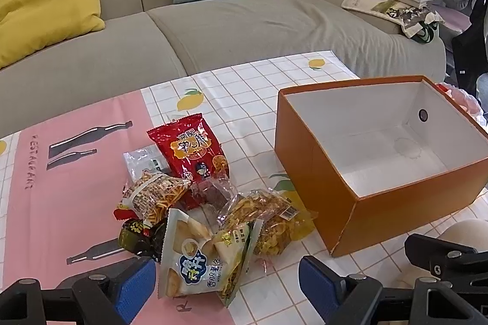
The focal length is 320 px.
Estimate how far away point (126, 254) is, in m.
0.398
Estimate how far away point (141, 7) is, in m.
1.132
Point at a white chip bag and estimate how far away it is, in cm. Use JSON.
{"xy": [202, 264], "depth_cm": 32.8}
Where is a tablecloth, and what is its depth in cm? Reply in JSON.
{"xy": [62, 208], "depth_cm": 45.2}
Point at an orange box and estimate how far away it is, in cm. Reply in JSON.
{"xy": [389, 217], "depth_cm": 34.5}
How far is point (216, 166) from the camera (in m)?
0.458
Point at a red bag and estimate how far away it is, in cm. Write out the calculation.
Position in the image: (193, 153)
Edge pixels: (172, 120), (206, 177)
Size in the image = sqrt((206 - 172)**2 + (177 - 120)**2) = 66 px
Physical size ~ 9.6 cm
Distance = focal length * physical size / size in the image = 320 * 9.6 / 66 = 46.5 cm
